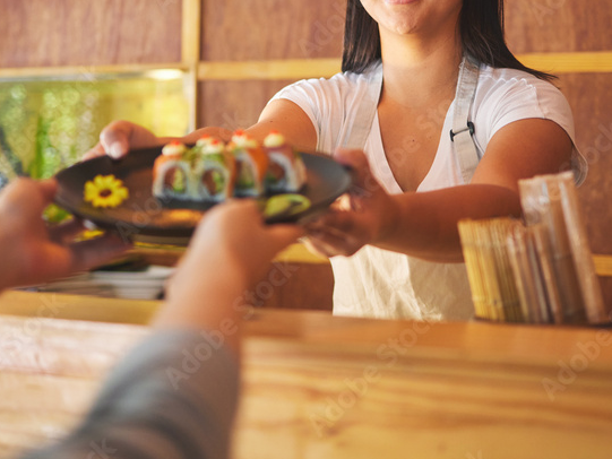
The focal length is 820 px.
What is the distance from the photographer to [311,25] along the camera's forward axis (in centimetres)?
303

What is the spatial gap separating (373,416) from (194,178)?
387 millimetres

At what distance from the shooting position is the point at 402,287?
160 cm

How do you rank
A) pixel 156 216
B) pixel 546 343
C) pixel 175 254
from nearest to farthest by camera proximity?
1. pixel 546 343
2. pixel 156 216
3. pixel 175 254

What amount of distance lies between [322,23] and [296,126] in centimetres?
146

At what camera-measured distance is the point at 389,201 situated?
108 cm

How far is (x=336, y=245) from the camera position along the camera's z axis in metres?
1.06

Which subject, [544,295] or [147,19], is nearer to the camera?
[544,295]

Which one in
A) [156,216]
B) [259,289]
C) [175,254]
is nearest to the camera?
[156,216]

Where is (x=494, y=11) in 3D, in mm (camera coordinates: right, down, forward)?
(394, -455, 1685)

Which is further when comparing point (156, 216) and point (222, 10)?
point (222, 10)

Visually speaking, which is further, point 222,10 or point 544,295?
point 222,10

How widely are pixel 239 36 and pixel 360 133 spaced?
1.58m

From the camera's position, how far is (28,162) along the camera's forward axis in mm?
3426

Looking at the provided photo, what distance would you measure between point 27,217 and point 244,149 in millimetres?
286

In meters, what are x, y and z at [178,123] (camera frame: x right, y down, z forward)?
(-0.51, -0.43, 3.25)

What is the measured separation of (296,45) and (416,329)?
91.6 inches

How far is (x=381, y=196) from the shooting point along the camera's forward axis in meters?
1.06

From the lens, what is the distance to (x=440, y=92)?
165cm

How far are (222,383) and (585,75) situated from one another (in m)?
2.50

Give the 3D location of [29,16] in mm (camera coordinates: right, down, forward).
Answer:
(-1172, -905, 3384)

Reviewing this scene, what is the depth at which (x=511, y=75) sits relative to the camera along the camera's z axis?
157 cm

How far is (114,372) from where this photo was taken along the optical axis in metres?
0.53
